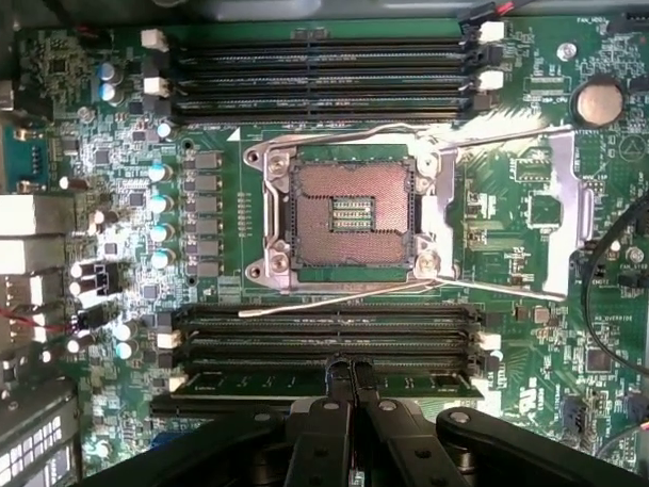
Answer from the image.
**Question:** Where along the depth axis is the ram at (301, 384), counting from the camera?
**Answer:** 19.3 centimeters.

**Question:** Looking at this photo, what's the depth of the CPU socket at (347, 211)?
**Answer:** I'd estimate 20.0 centimeters.

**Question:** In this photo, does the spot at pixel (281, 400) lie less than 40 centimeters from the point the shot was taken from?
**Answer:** yes

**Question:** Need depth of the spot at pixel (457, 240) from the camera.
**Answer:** 20.1 centimeters, roughly.

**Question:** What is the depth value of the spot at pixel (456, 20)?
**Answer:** About 19.1 centimeters from the camera.

